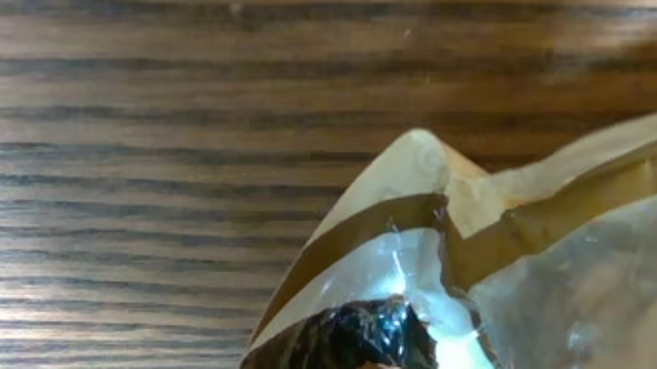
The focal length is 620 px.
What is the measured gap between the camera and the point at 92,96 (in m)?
0.071

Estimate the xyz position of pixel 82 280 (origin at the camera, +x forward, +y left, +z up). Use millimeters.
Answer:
(84, 31, -12)

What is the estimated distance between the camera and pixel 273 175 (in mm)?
72

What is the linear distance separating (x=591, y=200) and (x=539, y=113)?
0.012 m

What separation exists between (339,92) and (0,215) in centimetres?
4.5

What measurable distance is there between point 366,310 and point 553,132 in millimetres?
32

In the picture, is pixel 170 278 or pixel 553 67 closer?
pixel 553 67

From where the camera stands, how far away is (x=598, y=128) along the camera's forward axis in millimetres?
62

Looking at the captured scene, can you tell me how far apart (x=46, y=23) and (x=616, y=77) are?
57mm

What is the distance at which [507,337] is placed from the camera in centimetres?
7.4

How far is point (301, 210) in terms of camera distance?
0.073 meters

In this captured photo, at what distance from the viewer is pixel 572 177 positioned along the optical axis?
6.5 centimetres

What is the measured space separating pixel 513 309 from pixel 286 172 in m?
0.032

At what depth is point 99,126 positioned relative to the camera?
72mm

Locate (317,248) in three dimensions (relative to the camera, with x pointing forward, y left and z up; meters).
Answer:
(0.075, 0.001, -0.008)

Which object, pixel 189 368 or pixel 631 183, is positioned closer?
pixel 631 183

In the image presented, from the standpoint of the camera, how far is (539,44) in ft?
0.195

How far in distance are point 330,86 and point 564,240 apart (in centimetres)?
3.2

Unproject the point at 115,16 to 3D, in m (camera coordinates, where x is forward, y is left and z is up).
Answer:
(0.066, 0.020, 0.016)

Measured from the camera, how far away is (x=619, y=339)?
7.1 centimetres
